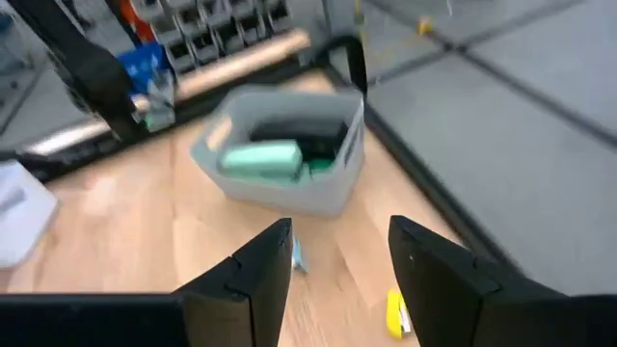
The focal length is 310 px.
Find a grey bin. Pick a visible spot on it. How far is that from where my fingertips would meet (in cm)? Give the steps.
Where the fingertips would meet: at (339, 228), depth ≈ 10.9 cm
Grey bin: at (254, 105), depth ≈ 44.2 cm
Forward = object depth - fingertip depth = 44.2 - 10.9 = 33.3 cm
Right of the fingertips ≈ -8.9 cm
Down from the fingertips ≈ -11.8 cm
Distance = √(forward² + right² + down²) = √(33.3² + (-8.9)² + (-11.8)²) = 36.4 cm
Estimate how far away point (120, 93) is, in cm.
50.1
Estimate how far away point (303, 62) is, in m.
0.584
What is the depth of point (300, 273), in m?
0.332
